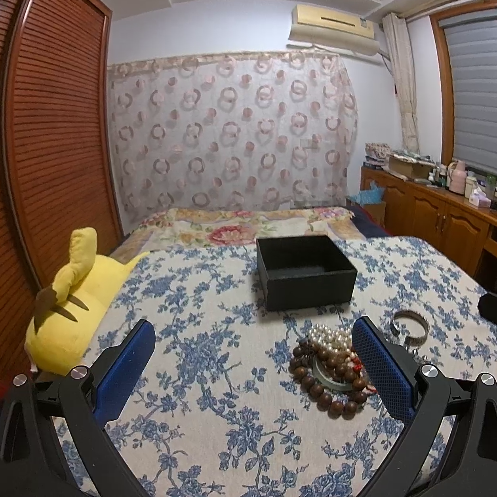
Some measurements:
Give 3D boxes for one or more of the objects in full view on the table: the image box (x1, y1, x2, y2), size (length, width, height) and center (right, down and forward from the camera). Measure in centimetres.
1. brown wooden bead bracelet: [289, 339, 370, 419]; [9.7, 4.9, 1.8]; [8.1, 13.4, 21.6] cm

